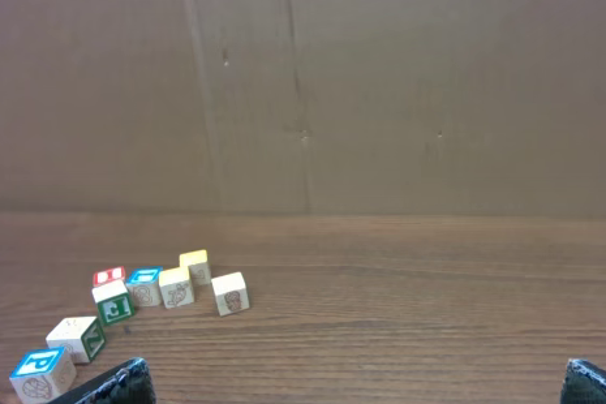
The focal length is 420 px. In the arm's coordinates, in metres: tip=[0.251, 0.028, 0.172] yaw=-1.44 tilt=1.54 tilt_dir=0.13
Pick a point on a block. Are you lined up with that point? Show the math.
Block: pixel (43, 373)
Going straight down, the gripper lands: below the image
Gap right in the image ~ -0.253 m
Gap up in the image ~ 0.173 m
Image right, in the arm's axes = (cos(yaw), sin(yaw)) = (cos(-1.44), sin(-1.44)) = (0.130, -0.991)
Image up, in the arm's axes = (-sin(yaw), cos(yaw)) = (0.991, 0.130)
Move = gap right * image right + gap up * image up = -0.253 * (0.130, -0.991) + 0.173 * (0.991, 0.130) = (0.139, 0.273) m
Target = tip + move = (0.251, 0.028) + (0.139, 0.273) = (0.390, 0.301) m
Distance to move = sqrt(0.139**2 + 0.273**2) = 0.306 m
Lined up (within 0.02 m)? 0.306 >= 0.02, so no
